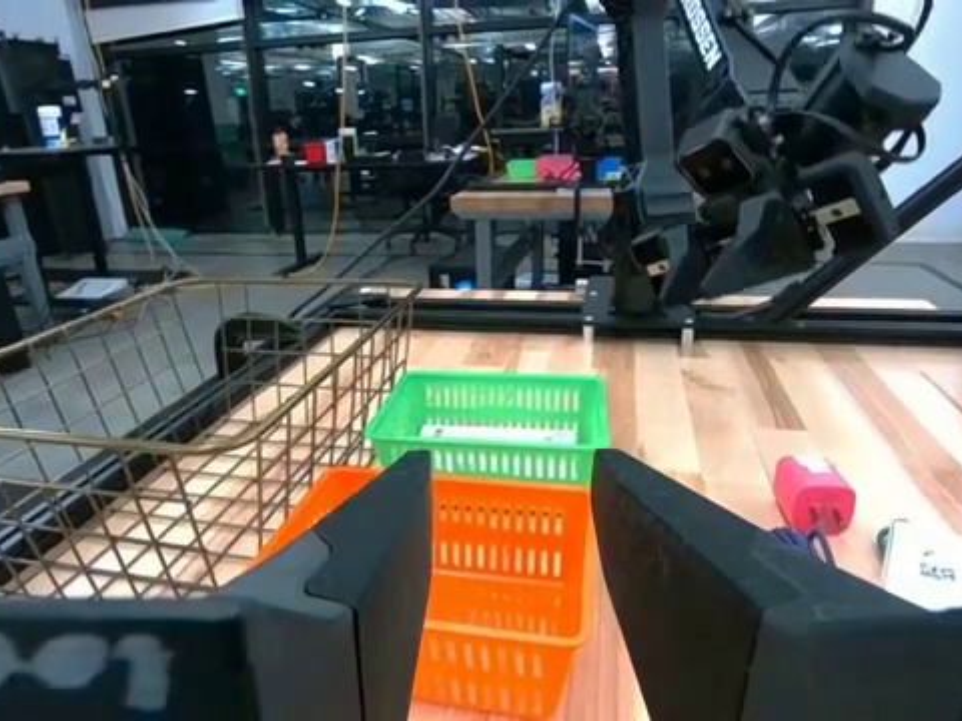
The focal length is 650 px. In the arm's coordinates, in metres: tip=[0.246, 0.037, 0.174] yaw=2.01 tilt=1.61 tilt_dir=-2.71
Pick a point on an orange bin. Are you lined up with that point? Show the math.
Orange bin: pixel (510, 593)
Going straight down, the gripper lands: below the image
Gap right in the image ≈ 0.011 m
Gap up in the image ≈ 0.196 m
Image right, in the arm's axes = (cos(yaw), sin(yaw)) = (cos(2.01), sin(2.01)) = (-0.425, 0.905)
Image up, in the arm's axes = (-sin(yaw), cos(yaw)) = (-0.905, -0.425)
Move = gap right · image right + gap up · image up = 0.011 · (-0.425, 0.905) + 0.196 · (-0.905, -0.425) = (-0.182, -0.073) m
Goal = tip + move = (0.246, 0.037) + (-0.182, -0.073) = (0.064, -0.036) m
Length of the move = √((-0.182)² + (-0.073)²) = 0.196 m
Lined up (within 0.02 m)? 0.196 ≥ 0.02, so no
